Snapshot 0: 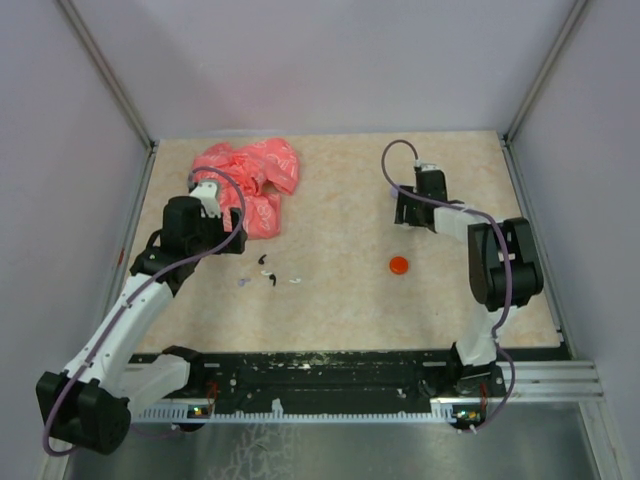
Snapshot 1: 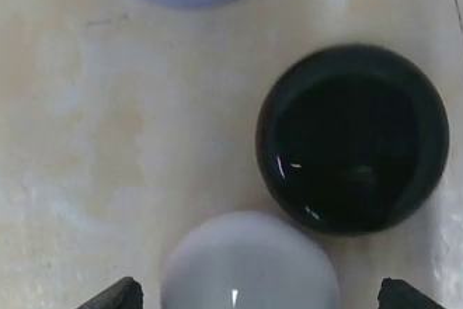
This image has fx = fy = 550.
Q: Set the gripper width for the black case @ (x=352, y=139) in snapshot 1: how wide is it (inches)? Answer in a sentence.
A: To fit around the black case @ (x=352, y=139) in snapshot 1, the fingers should spread 1.9 in.
